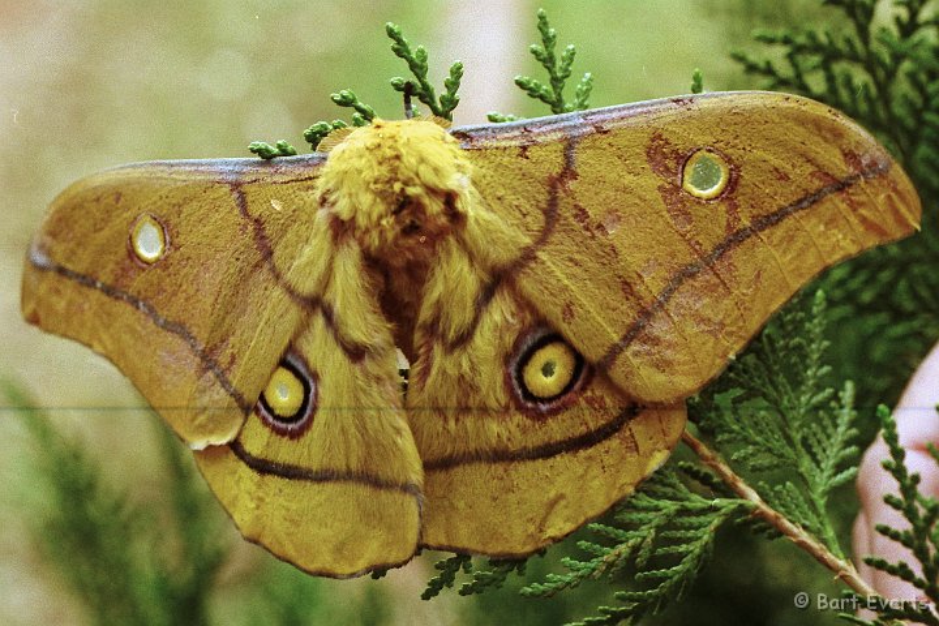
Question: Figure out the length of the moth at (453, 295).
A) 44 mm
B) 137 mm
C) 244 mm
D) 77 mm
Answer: B

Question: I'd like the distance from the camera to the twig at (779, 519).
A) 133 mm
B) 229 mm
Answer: B

